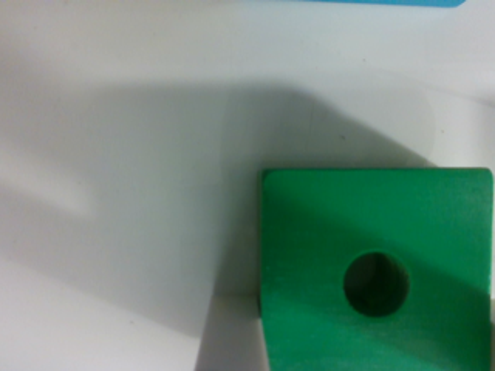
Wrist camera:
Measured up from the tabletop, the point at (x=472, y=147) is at 0 mm.
